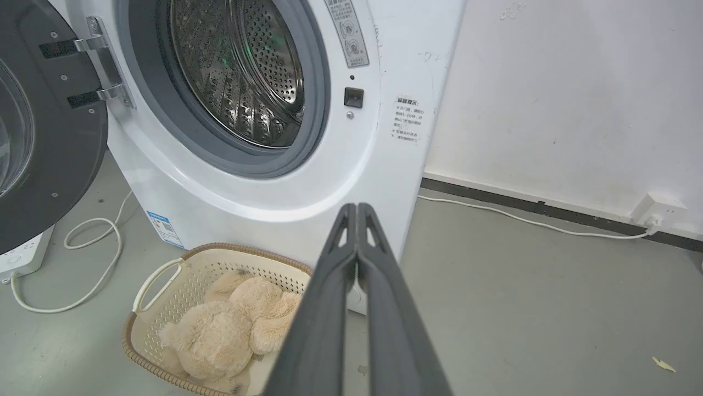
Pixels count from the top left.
What's the spatial distance between the spot at pixel (635,280) and the spot at pixel (102,256), in centimeters? Just the number.
143.6
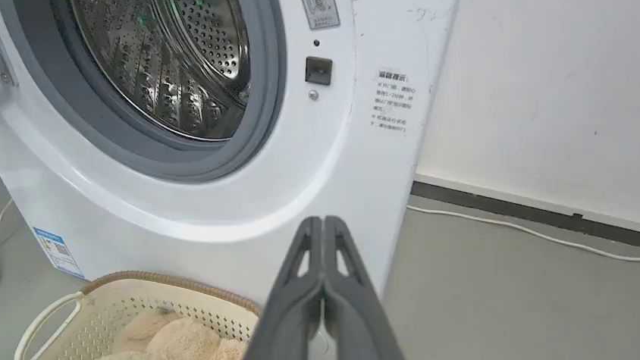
What's the spatial distance between the spot at pixel (544,141) and the spot at pixel (522,198), in centimeters? Just the number.
14.5
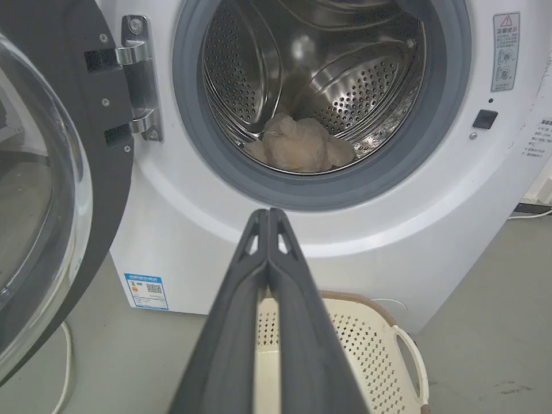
What's the spatial distance between the spot at pixel (350,38) and the spot at pixel (171,277), in centimeters? Just the number.
62.5
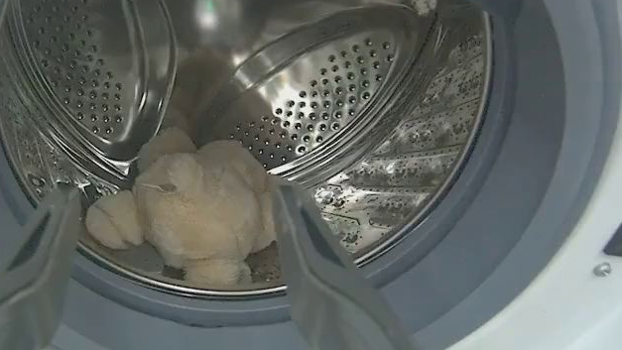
What's the spatial distance between the spot at pixel (367,145) and the spot at pixel (551,74), in centimeters? Just the number.
42.2
